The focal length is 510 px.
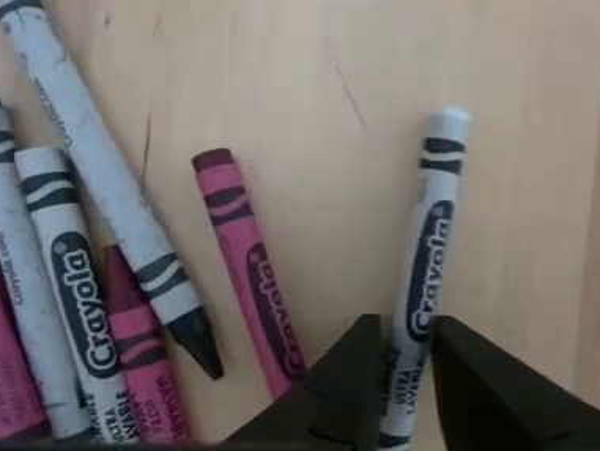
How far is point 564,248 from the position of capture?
0.321 feet

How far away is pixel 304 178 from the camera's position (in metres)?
0.099

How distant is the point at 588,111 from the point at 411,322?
56 mm

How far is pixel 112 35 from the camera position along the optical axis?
10.1cm

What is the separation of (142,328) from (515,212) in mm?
75

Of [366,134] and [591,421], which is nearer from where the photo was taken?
[591,421]

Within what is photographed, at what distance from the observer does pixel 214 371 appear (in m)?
0.098

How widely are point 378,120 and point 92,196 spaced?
0.054 metres

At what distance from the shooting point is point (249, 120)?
0.100 m

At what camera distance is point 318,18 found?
0.325 feet

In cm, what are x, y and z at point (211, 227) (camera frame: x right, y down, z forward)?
(-1.6, 0.1, 9.9)

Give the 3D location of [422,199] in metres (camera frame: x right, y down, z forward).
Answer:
(0.024, -0.005, 0.096)

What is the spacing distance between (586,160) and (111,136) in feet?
0.302

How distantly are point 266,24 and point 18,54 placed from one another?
44 millimetres

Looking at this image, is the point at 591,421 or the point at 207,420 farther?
the point at 207,420

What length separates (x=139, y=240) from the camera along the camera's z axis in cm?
9.4

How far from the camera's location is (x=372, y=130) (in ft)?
0.325

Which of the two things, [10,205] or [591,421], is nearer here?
[591,421]

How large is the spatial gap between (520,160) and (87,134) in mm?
81

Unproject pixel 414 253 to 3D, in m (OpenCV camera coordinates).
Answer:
(0.022, 0.005, 0.096)

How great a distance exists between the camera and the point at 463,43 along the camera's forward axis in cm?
9.8
